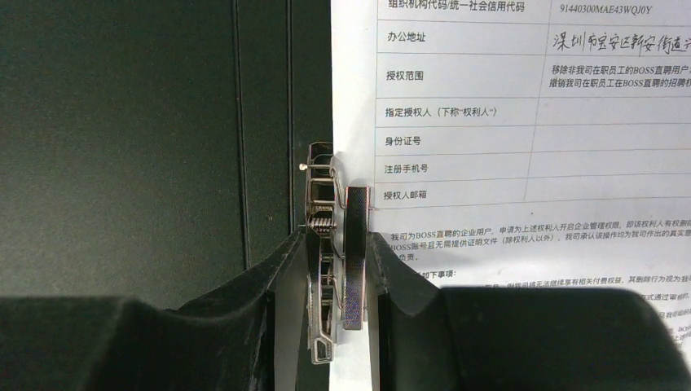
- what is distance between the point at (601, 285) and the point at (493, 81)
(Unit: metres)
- 0.119m
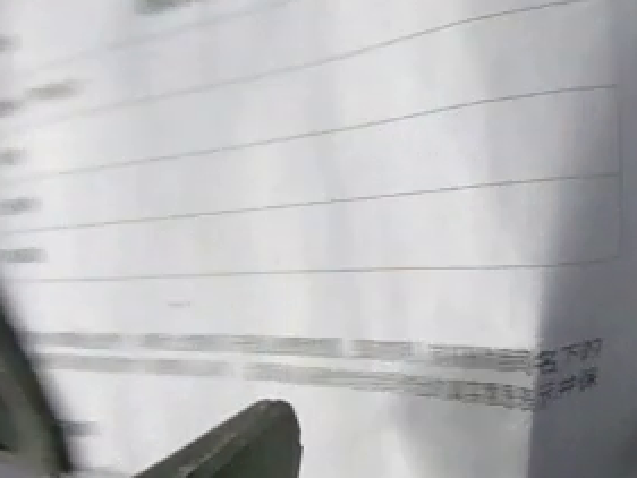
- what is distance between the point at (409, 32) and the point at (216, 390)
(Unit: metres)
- 0.080m
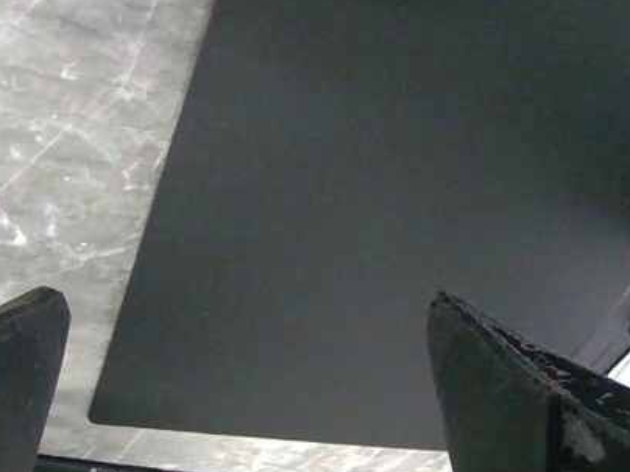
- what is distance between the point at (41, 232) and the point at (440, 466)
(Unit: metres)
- 0.333m
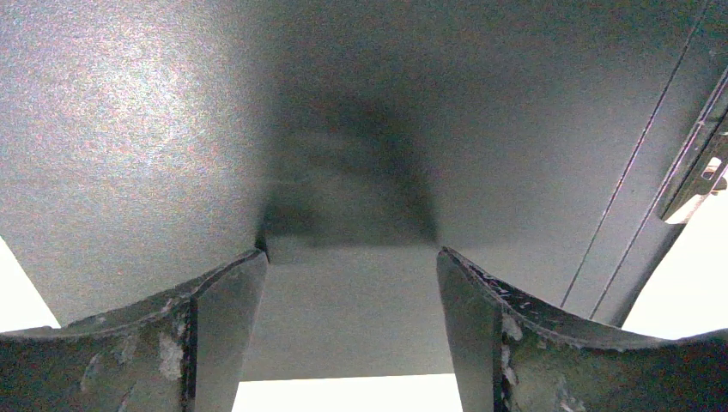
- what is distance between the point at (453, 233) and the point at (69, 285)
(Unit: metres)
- 0.159m
